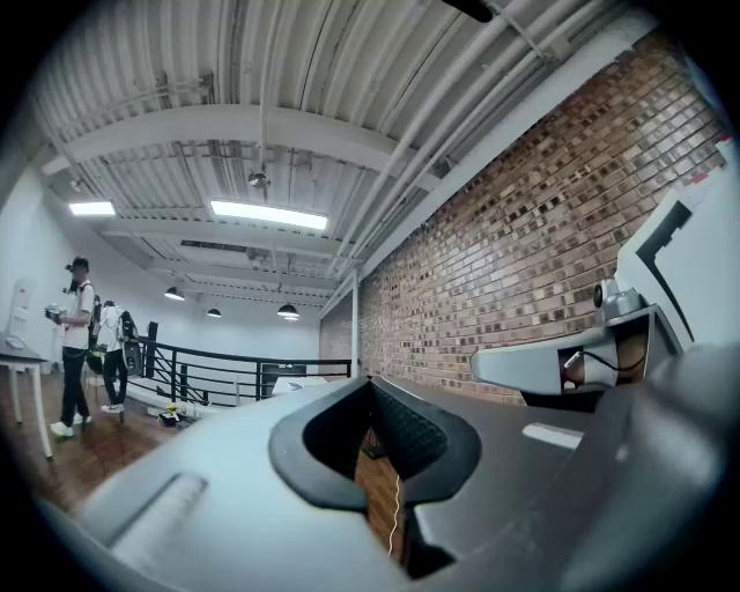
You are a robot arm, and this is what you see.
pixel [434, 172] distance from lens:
57.1 inches
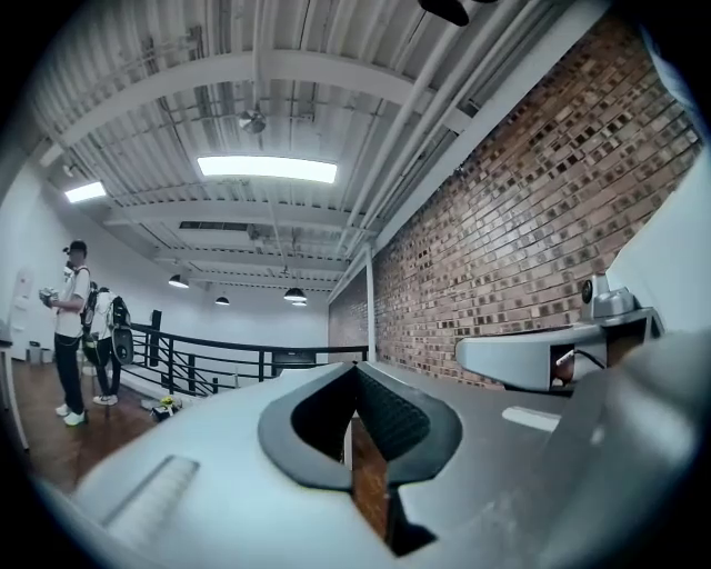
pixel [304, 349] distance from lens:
83.7 inches
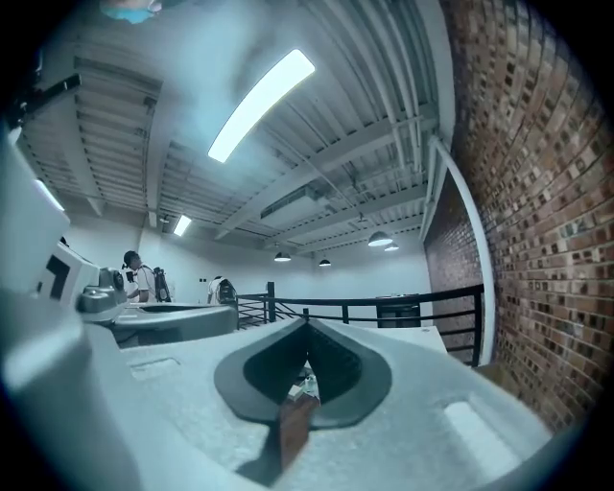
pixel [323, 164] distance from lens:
71.2 inches
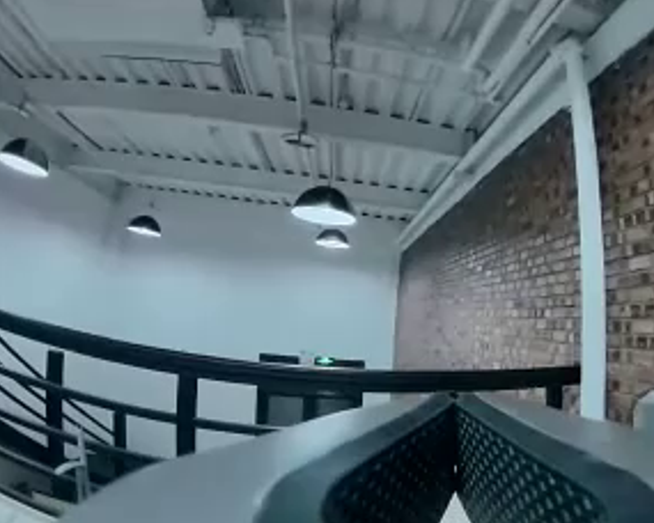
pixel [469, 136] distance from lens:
121.1 inches
